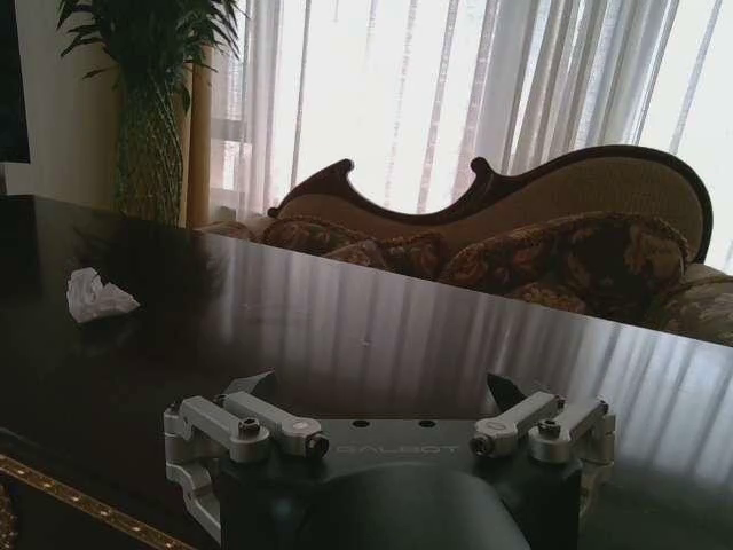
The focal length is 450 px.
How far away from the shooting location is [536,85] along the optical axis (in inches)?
82.33

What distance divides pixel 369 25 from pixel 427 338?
7.484ft

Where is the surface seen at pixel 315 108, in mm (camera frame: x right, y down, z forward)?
(-257, -932, 2461)

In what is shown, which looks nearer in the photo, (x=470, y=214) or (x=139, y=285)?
(x=139, y=285)

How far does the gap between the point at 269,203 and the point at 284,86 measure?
665 mm

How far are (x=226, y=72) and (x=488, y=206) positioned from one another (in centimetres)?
181.9

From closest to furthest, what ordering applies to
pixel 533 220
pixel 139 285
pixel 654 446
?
pixel 654 446 < pixel 139 285 < pixel 533 220

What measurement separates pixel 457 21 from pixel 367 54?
47.2cm

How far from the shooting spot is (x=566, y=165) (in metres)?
1.596

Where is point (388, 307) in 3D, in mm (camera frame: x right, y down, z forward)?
(29, 33, 489)

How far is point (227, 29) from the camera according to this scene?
205.0cm

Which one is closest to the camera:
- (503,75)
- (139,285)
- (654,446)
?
(654,446)

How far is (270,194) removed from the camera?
267.6cm

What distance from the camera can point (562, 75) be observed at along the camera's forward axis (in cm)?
204.8

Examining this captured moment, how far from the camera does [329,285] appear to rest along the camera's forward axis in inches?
20.99

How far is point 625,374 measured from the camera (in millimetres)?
402

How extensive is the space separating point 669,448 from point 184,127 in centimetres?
273.7

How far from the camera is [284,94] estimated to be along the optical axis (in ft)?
8.225

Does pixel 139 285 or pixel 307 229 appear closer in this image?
pixel 139 285

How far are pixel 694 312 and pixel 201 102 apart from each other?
2.559 m

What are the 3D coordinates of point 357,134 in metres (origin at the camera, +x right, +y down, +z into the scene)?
(-0.023, -0.772, 2.419)

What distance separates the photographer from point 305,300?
0.478 meters

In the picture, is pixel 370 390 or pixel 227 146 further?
pixel 227 146
